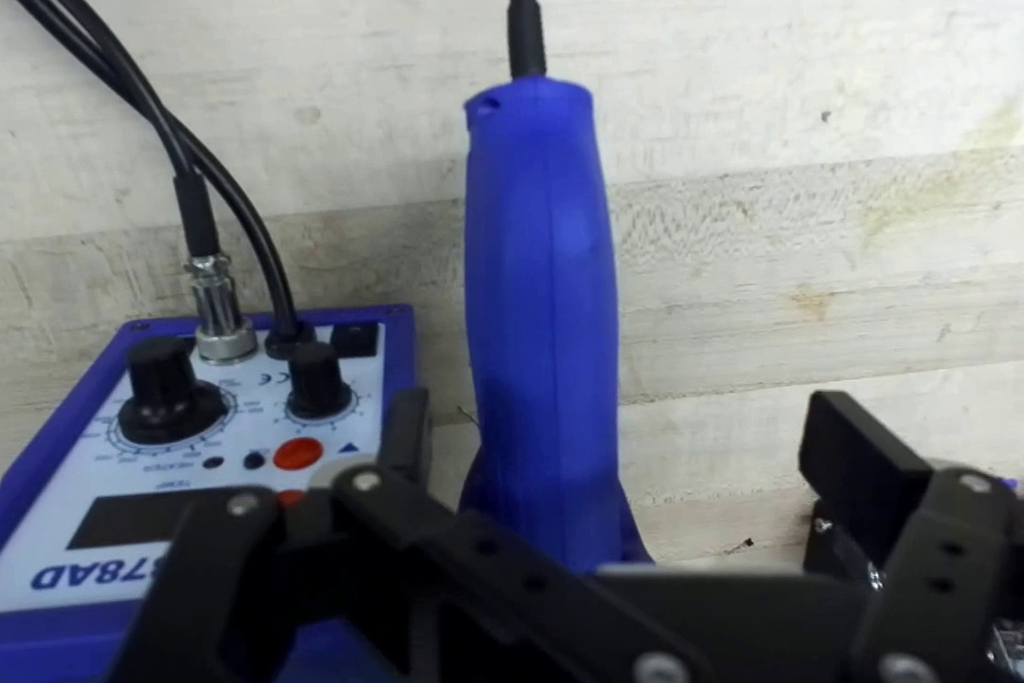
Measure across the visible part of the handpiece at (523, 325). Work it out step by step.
Real size ~ 3.7 cm
Endpoints: (467, 332), (618, 315)
Size in pixels = sqrt((618 - 467)**2 + (332 - 315)**2) = 152 px
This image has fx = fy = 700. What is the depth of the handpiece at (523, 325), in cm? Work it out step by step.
Depth = focal length * real size / size in pixels = 700 * 3.7 / 152 = 17.0 cm
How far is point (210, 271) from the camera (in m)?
0.207
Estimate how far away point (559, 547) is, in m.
0.171
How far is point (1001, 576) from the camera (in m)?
0.089
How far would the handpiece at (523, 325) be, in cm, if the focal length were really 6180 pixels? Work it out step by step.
Depth = focal length * real size / size in pixels = 6180 * 3.7 / 152 = 150.4 cm
